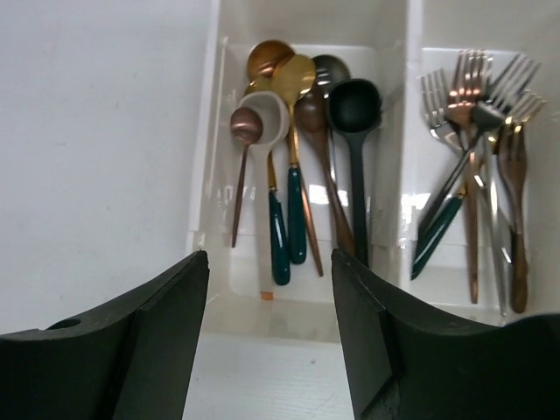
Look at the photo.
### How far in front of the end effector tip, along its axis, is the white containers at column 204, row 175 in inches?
3.4 inches

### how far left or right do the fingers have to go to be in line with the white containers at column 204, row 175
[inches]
1.8 inches left

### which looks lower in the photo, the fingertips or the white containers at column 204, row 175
the fingertips

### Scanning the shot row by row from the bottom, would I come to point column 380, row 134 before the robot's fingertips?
no

